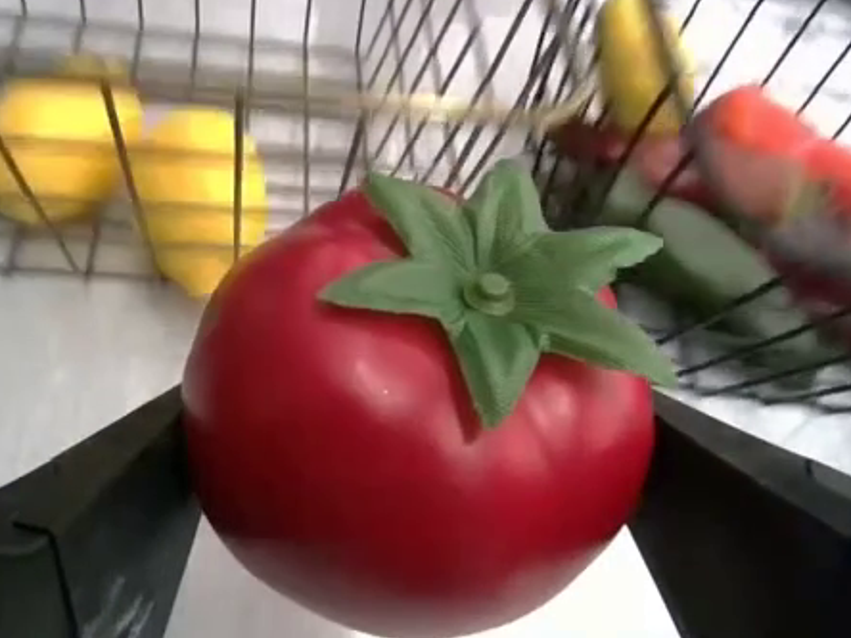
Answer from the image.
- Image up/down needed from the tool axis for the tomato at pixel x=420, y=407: up
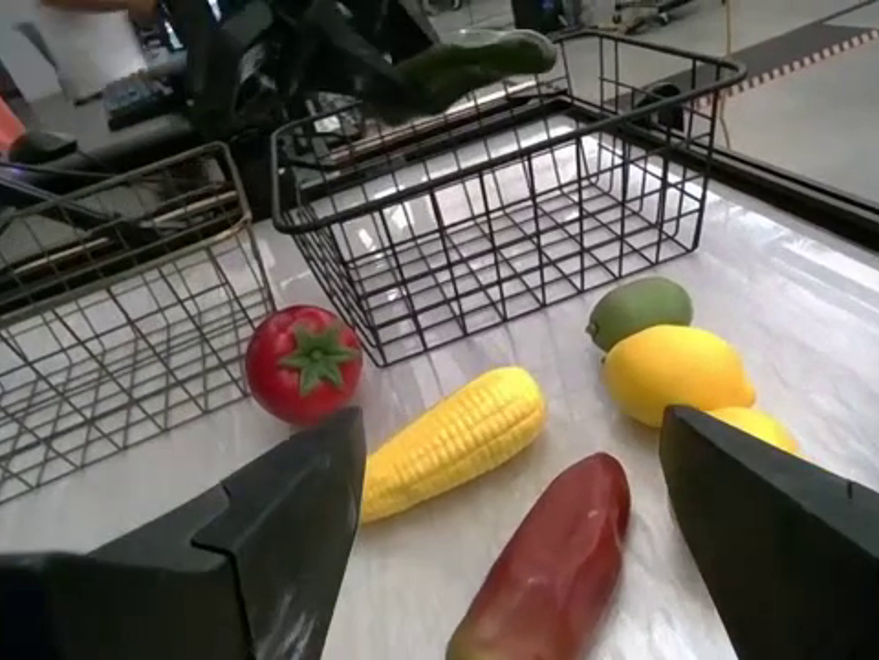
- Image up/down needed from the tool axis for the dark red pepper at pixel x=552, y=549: down
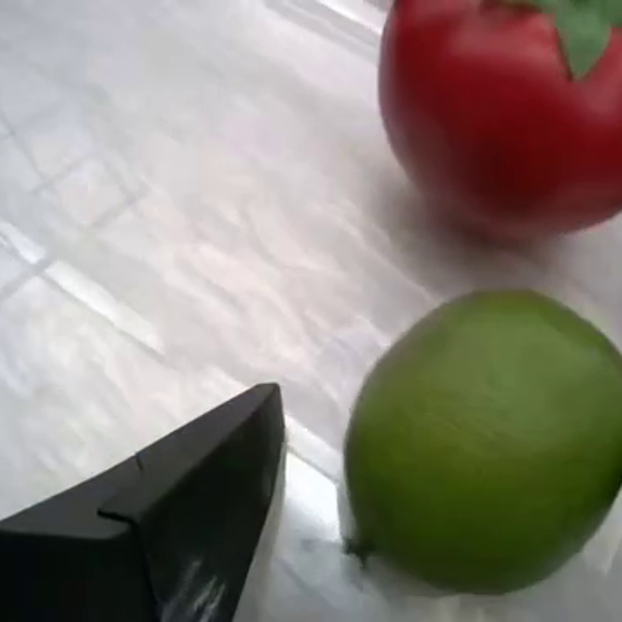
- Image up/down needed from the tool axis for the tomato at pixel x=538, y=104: up
